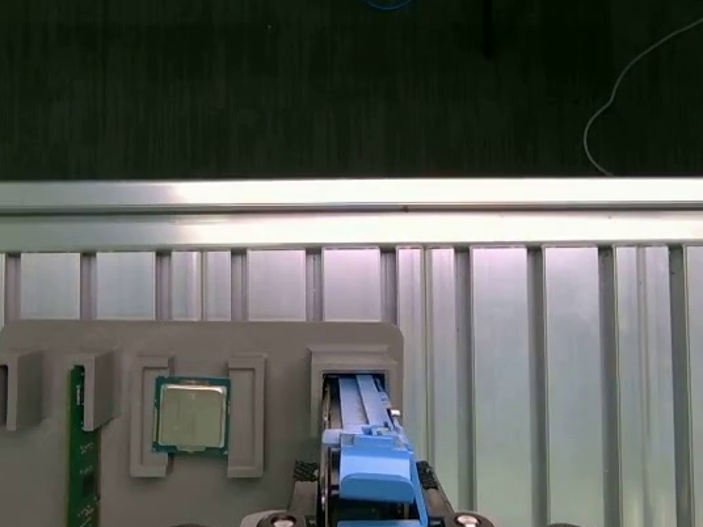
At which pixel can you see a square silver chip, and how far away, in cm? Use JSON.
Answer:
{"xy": [193, 414], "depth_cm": 24.8}

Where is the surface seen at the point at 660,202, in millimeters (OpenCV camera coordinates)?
(169, -34, 287)

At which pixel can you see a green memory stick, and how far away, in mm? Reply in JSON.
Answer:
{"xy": [80, 490], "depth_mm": 240}

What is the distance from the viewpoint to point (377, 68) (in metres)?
1.12

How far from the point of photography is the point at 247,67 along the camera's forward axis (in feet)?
3.60

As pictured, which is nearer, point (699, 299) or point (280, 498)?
point (280, 498)

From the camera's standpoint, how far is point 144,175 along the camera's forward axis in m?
1.07

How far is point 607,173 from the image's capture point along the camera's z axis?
1.15 meters

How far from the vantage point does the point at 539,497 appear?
0.916 feet

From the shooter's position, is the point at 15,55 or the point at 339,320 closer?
the point at 339,320

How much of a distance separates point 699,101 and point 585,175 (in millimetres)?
317

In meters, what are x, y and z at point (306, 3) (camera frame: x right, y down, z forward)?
(-0.098, -0.564, 1.109)

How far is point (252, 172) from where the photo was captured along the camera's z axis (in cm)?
109.1

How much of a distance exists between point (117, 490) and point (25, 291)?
0.371 feet

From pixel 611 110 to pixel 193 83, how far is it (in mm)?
916

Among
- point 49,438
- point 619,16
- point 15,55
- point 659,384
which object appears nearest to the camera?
point 49,438

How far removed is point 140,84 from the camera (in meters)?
1.08

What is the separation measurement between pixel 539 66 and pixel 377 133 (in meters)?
0.39

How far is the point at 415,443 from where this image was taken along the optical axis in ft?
0.90
